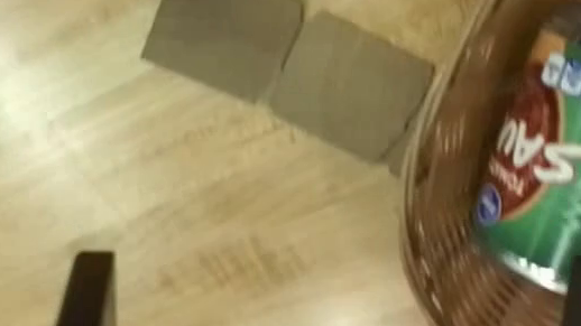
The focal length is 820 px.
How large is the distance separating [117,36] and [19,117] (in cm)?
5.8

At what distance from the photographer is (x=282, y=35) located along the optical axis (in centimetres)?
30.7

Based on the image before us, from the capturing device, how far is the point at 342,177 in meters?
0.325

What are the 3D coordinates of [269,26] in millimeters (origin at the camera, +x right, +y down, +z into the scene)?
(-8, -50, 306)

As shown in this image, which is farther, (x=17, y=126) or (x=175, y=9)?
(x=17, y=126)

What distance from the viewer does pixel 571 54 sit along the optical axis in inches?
9.34

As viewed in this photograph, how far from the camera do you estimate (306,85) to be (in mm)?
314

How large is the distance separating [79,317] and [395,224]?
0.217 m

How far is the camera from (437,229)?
0.278m

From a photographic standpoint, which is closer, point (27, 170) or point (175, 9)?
point (175, 9)

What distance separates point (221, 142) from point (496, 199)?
0.378ft

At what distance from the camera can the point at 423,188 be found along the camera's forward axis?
10.56 inches

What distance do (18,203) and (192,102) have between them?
0.095m

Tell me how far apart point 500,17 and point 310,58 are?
0.077 meters

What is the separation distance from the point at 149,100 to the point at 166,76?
0.041 ft

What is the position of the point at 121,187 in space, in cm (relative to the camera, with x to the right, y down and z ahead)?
(-7.1, 1.0, 34.1)

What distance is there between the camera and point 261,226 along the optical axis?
33.8 centimetres

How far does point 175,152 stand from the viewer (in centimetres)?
33.3

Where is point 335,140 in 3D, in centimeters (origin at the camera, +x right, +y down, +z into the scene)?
(1.7, -0.8, 31.9)

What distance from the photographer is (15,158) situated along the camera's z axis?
345 millimetres
